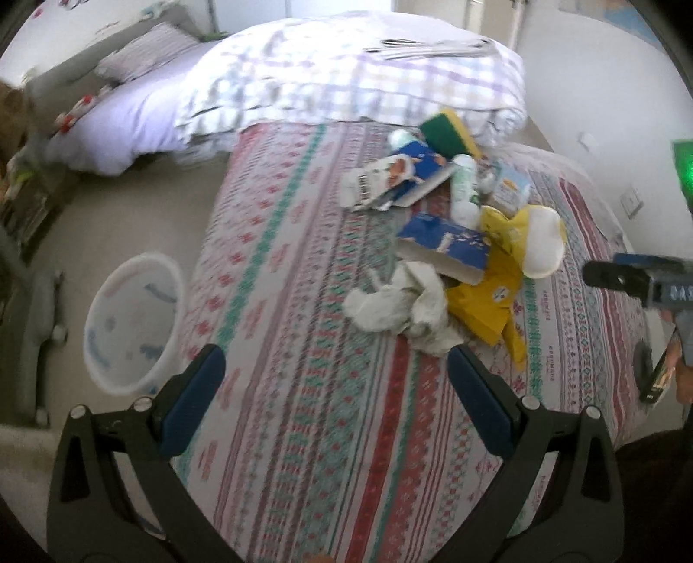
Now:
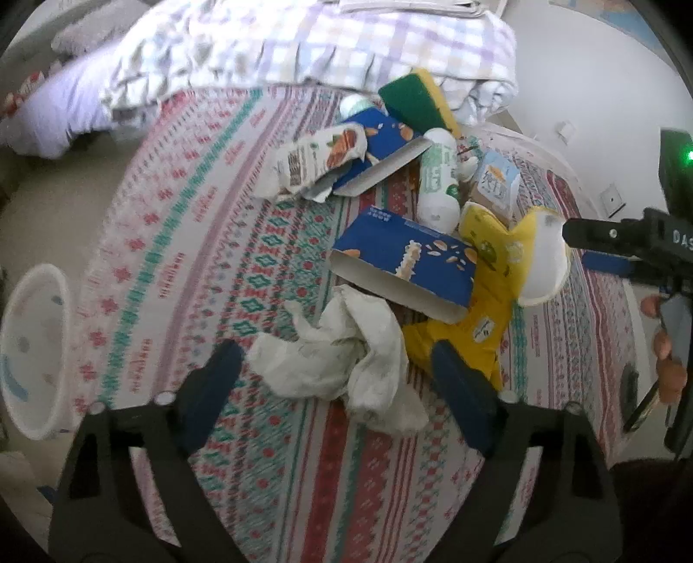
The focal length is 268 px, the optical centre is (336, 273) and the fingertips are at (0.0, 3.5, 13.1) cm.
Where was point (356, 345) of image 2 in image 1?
[414, 294]
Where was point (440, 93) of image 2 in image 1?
[463, 126]
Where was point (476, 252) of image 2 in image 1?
[491, 239]
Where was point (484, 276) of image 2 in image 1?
[498, 257]
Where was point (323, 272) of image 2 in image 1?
[389, 256]
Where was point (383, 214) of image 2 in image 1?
[427, 217]
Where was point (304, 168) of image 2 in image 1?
[370, 187]
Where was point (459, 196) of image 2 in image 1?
[479, 203]
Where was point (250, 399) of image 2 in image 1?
[342, 337]
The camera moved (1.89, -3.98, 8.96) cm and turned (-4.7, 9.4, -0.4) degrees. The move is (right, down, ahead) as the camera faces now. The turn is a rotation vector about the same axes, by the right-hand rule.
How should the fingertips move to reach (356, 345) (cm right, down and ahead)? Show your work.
In image 1: (414, 294)
Lens distortion: small
Corrected for the turn = (414, 294) rotated by (4.7, -9.4, 0.4) degrees = (368, 272)
Parallax in y = 272 − 345 = -73 px
Pixels from centre = 272 − 273 = -1 px
Depth = (focal length × move down − pixels from centre × move ahead) ÷ parallax = (268 × (-3.98) − (-1) × 8.96) ÷ (-73) = (-1066.64 − (-8.96)) ÷ (-73) = -1057.68 ÷ (-73) = 14.5 cm
Right of the camera = (x − centre x) × depth ÷ focal length = (356 − 336) × 14.5 ÷ 268 = 1.1 cm
Down from the camera = (y − centre y) × depth ÷ focal length = (345 − 273) × 14.5 ÷ 268 = 3.9 cm
From the fingertips = (right, down, depth) − fingertips = (1.1, 3.9, 14.5) − (0.0, 3.5, 13.1) = (1.1, 0.4, 1.4) cm
If I closed now, would that point be between the fingertips? maybe
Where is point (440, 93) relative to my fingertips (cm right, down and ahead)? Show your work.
In image 1: (463, 126)
Lens distortion: too large to triangulate
Depth by eye ≈ 20.7 cm
Right of the camera ≈ 10.3 cm
Down from the camera ≈ -17.8 cm
From the fingertips = (right, down, depth) − fingertips = (10.3, -17.8, 20.7) − (0.0, 3.5, 13.1) = (10.3, -21.3, 7.6) cm
If I closed now, would that point be between the fingertips? no
